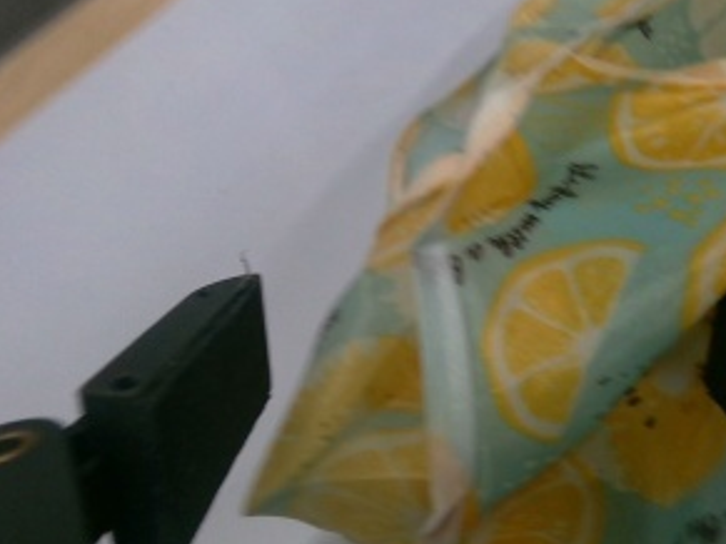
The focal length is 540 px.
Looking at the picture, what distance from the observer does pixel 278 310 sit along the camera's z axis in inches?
8.41

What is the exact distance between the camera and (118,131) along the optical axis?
0.271 m

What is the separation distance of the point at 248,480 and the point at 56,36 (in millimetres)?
300

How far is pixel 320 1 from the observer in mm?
281

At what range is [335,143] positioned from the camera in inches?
9.49

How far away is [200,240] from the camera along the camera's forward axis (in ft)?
0.770

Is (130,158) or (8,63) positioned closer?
(130,158)

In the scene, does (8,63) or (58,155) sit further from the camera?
(8,63)

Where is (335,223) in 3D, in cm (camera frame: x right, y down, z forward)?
(-1.0, -2.0, 22.4)

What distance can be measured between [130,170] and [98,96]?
55mm

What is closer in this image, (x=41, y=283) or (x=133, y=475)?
(x=133, y=475)

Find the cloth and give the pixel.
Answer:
(600, 220)

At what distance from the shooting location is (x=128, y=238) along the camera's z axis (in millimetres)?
243

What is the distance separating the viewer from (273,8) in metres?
0.286

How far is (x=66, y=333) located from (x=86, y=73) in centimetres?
14.3

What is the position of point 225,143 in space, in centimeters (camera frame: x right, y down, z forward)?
(-6.1, -5.8, 25.4)

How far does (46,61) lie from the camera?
33.5cm

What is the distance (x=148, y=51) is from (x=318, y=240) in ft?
0.499
